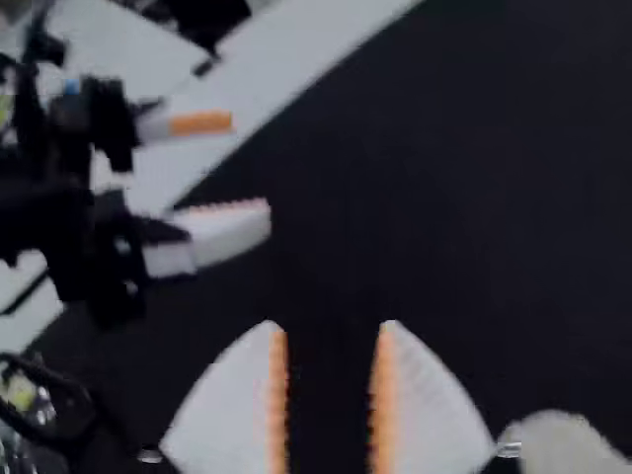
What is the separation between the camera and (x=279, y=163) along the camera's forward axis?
0.53m

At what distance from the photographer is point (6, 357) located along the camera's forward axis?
0.46 meters

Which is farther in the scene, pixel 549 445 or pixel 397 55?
pixel 397 55

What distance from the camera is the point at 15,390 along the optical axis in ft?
1.46

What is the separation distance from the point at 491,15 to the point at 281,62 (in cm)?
28.7

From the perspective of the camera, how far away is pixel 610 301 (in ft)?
1.00

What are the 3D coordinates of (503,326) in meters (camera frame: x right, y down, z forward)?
(0.115, 0.050, 0.329)

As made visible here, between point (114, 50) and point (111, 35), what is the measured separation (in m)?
0.05

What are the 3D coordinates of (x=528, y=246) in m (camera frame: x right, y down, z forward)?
(0.143, -0.002, 0.357)

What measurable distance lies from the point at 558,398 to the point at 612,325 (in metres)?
0.06

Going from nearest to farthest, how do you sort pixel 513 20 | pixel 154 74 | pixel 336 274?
pixel 336 274, pixel 513 20, pixel 154 74

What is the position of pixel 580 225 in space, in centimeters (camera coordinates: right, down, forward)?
(18.3, -1.7, 34.9)

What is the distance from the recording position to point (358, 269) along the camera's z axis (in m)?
0.41

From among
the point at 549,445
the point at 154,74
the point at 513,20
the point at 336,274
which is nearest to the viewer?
the point at 549,445

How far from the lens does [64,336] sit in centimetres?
48.6

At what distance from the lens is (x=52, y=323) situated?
20.05 inches

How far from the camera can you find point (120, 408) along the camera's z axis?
399mm

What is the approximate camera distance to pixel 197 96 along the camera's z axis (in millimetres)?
730

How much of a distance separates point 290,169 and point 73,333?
0.27m

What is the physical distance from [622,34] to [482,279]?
37.3 centimetres

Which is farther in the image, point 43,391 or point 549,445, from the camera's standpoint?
point 43,391

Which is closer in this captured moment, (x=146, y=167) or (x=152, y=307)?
(x=152, y=307)

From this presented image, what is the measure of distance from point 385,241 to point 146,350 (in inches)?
8.60
